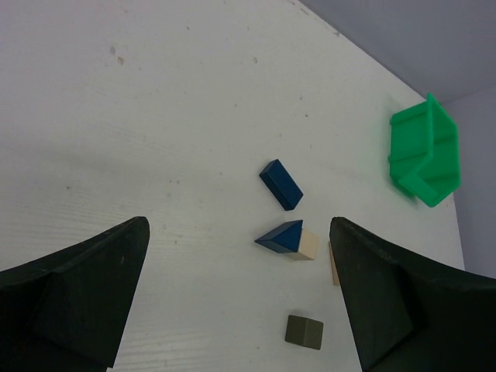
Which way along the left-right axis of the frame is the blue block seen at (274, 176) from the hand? right
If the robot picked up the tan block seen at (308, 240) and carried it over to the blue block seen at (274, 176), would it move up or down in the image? up
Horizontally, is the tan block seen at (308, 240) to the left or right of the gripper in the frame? right
